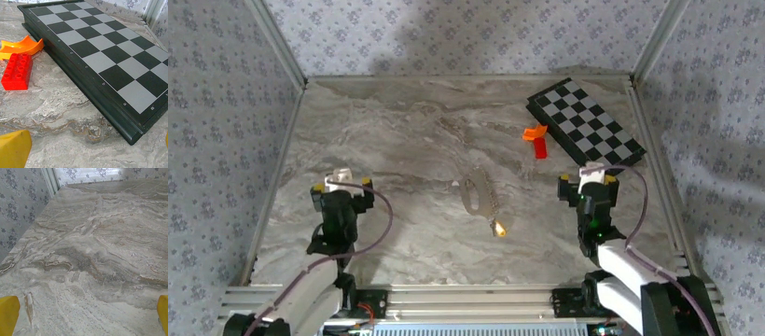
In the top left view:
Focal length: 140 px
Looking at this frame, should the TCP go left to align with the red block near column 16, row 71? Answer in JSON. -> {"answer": true}
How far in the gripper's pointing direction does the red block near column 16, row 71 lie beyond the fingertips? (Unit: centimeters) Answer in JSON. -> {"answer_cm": 12.6}
